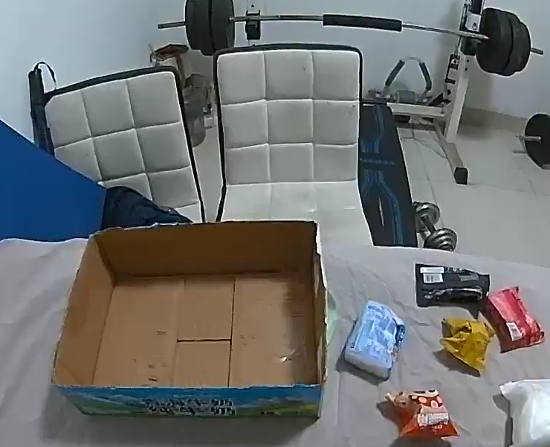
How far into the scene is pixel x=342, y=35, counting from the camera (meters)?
2.12 metres.
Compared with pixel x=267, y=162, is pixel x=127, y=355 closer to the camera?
Yes.
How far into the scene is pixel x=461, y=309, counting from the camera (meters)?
0.66 metres.
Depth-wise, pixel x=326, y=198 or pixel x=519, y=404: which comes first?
Pixel x=519, y=404.
